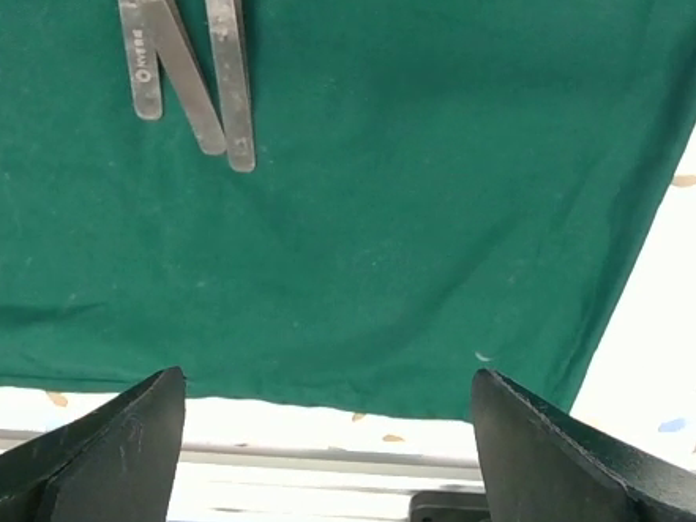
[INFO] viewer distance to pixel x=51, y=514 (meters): 0.076
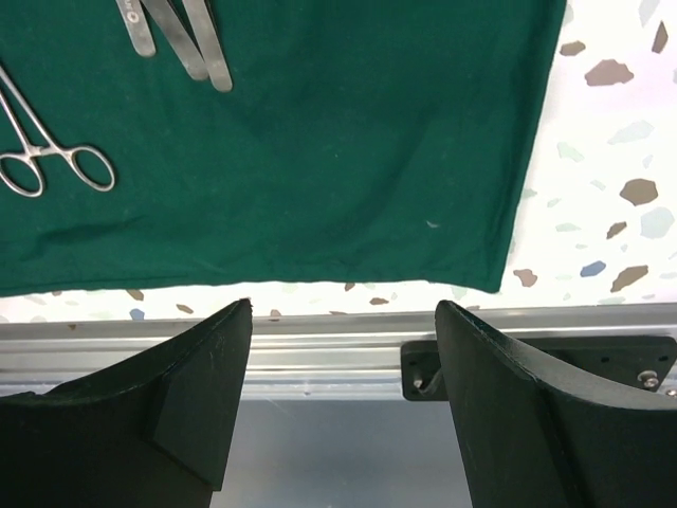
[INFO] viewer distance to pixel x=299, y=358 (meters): 0.349
